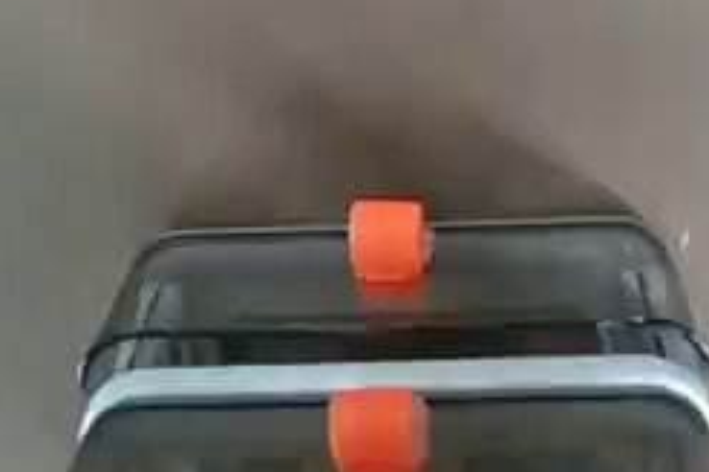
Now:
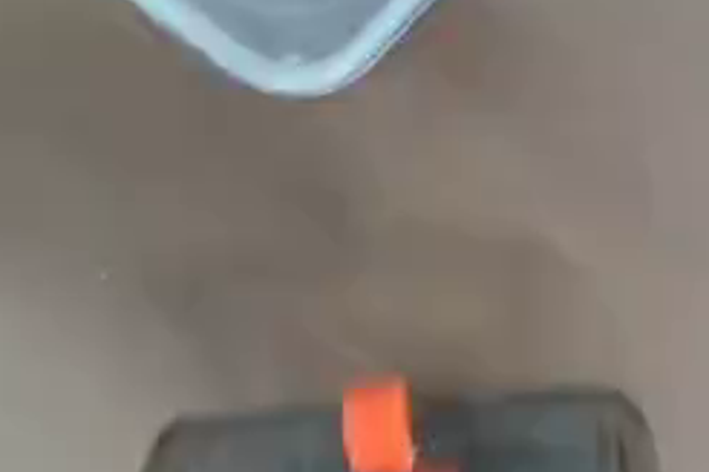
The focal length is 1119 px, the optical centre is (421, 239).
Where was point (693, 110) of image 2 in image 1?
out of view
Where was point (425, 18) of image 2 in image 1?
out of view
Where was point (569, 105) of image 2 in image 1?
out of view
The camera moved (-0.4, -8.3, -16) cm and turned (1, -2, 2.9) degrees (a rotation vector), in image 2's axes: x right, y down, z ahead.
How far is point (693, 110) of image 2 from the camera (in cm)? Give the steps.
Same point in image 1: out of view, so can't triangulate
Estimated depth ~ 34.5 cm
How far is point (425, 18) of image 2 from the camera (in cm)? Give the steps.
Same point in image 1: out of view, so can't triangulate
Estimated depth ~ 33.2 cm
